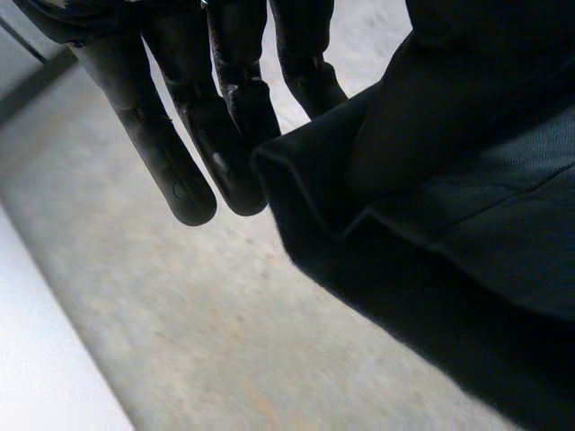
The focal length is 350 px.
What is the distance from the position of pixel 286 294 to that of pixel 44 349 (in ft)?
1.61

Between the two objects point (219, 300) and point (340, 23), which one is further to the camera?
point (340, 23)

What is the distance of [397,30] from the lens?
37.08 inches

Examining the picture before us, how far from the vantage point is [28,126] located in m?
1.11

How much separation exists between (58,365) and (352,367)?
0.57 meters

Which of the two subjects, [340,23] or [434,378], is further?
[340,23]

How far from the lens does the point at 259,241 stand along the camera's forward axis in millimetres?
791

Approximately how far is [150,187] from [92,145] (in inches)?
10.52

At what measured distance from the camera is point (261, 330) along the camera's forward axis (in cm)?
71.6

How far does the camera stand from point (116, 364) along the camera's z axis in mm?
755

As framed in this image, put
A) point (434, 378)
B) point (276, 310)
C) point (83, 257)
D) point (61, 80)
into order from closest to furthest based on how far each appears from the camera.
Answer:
point (434, 378) < point (276, 310) < point (83, 257) < point (61, 80)

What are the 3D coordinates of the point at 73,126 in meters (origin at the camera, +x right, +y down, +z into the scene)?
(-0.658, -0.283, 1.070)

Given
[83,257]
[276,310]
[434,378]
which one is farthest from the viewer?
[83,257]

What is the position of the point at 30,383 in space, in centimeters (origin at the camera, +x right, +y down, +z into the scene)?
(-44.9, 28.8, 60.8)

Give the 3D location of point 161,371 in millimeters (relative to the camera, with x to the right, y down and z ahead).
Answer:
(-264, 318, 729)

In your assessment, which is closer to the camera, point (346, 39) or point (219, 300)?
point (219, 300)

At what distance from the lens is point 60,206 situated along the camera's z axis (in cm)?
95.8

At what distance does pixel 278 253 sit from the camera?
0.77 meters

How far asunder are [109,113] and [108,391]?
2.527 feet

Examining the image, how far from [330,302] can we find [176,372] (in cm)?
34.7

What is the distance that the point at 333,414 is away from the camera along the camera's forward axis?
632mm

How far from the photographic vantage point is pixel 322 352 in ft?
2.22

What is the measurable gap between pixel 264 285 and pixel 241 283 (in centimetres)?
5.3
